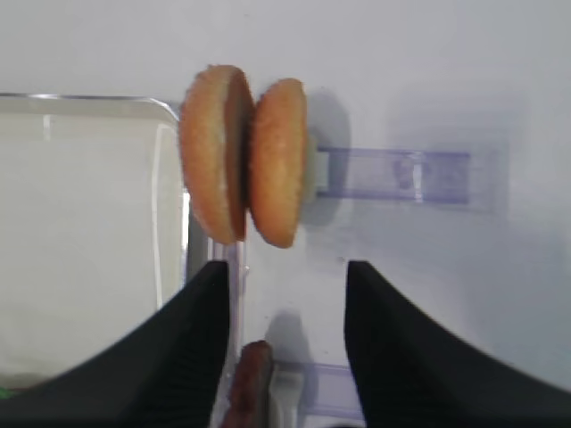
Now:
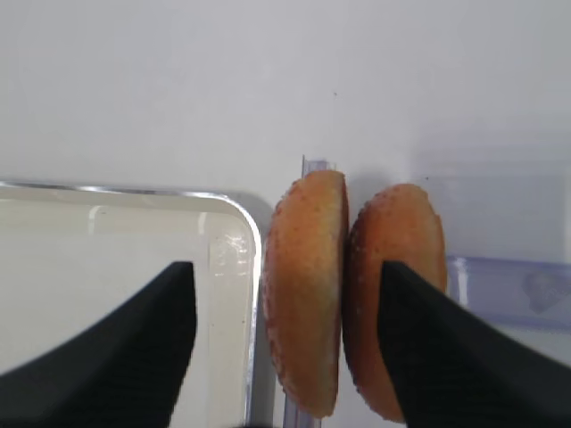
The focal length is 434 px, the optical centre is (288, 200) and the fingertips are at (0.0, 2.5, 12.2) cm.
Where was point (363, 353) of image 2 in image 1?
[257, 200]
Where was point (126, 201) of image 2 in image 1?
[76, 108]
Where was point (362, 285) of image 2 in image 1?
[252, 148]
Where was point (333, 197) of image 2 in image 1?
[223, 76]
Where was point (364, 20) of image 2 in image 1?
out of view
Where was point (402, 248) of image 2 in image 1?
[277, 116]
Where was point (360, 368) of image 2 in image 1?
[257, 216]
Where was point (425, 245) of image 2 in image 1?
[292, 114]
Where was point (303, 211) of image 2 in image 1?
[202, 86]
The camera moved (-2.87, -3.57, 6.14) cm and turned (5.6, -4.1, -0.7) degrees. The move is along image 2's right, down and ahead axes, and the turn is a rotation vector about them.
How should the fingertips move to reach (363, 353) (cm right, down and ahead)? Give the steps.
Same point in image 1: (257, 200)
Lens distortion: small
Corrected for the turn = (257, 200) rotated by (-5.6, 4.1, 0.7) degrees = (288, 242)
Parallax in y = 242 - 353 = -111 px
Pixels from centre = 242 - 200 = 42 px
Depth = (focal length · move down - pixels from centre · move ahead) / parallax = (434 · (-3.57) - 42 · 6.14) / (-111) = (-1549.38 - 257.88) / (-111) = -1807.26 / (-111) = 16.3 cm
Right of the camera = (x - centre x) · depth / focal length = (363 - 288) · 16.3 / 434 = 2.8 cm
Down from the camera = (y - centre y) · depth / focal length = (353 - 200) · 16.3 / 434 = 5.7 cm
From the fingertips = (right, down, depth) - fingertips = (2.8, 5.7, 16.3) - (0.0, 2.5, 12.2) = (2.8, 3.2, 4.1) cm
Between the fingers? no
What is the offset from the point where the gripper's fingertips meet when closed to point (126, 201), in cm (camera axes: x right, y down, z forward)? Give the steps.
Same point in image 1: (76, 108)
Lens distortion: small
Corrected for the turn = (76, 108) rotated by (-5.6, 4.1, 0.7) degrees = (117, 151)
Parallax in y = 151 - 201 = -50 px
Pixels from centre = 151 - 200 = -49 px
Depth = (focal length · move down - pixels from centre · move ahead) / parallax = (434 · (-3.57) - (-49) · 6.14) / (-50) = (-1549.38 - (-300.86)) / (-50) = -1248.52 / (-50) = 25.0 cm
Right of the camera = (x - centre x) · depth / focal length = (126 - 288) · 25.0 / 434 = -9.3 cm
Down from the camera = (y - centre y) · depth / focal length = (201 - 200) · 25.0 / 434 = 0.1 cm
From the fingertips = (right, down, depth) - fingertips = (-9.3, 0.1, 25.0) - (0.0, 2.5, 12.2) = (-9.3, -2.4, 12.8) cm
Between the fingers? no
